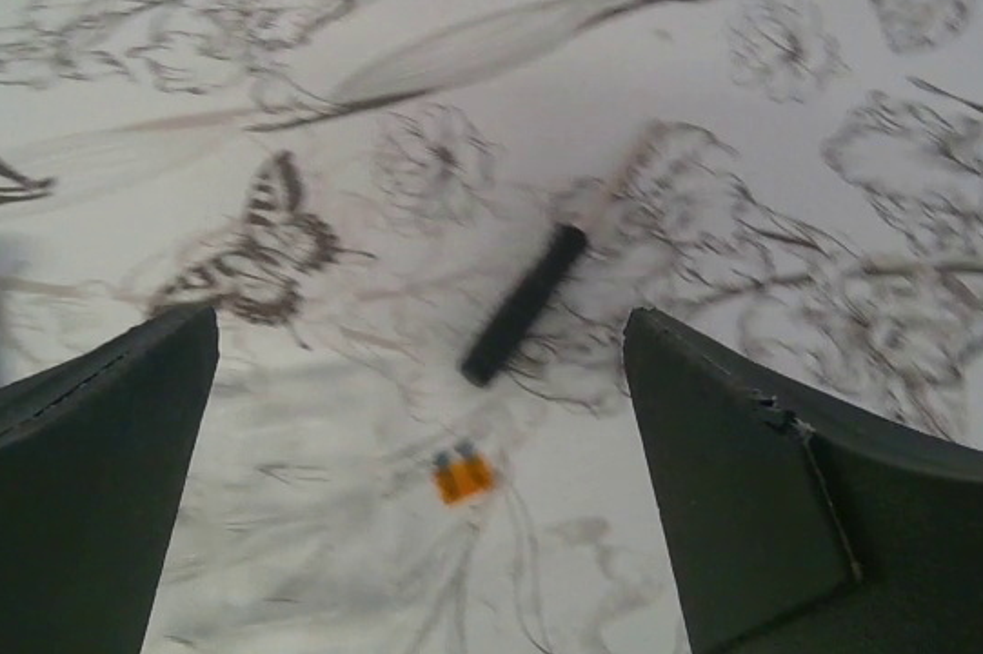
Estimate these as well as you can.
Moving straight along its axis, the tool tip reaches the level of the tiny orange fuse after 1.6cm.
The lateral move that lines the hand up with the tiny orange fuse is 1.8cm to the right.
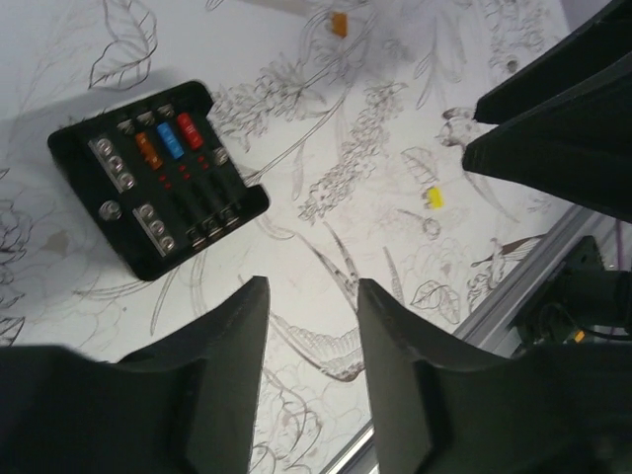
Moving straight along its axis, the tool tip reaches the level of the tiny orange fuse at x=339, y=19 after 26.2cm.
The lateral move that lines the hand up with the tiny orange fuse at x=339, y=19 is 2.5cm to the right.
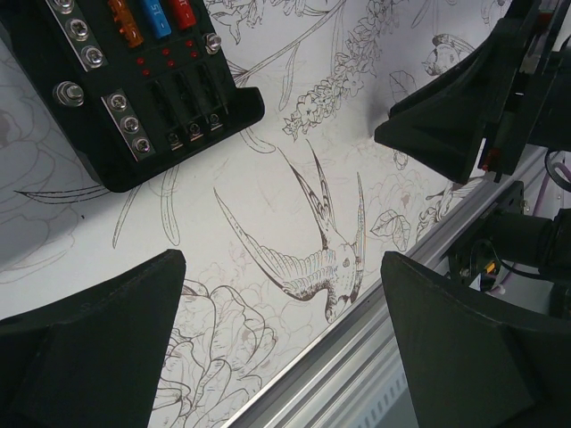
Moving straight along its axis, the tool tip reaches the level of the fuse box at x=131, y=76 after 5.9cm.
The lateral move that lines the hand up with the fuse box is 6.0cm to the left.
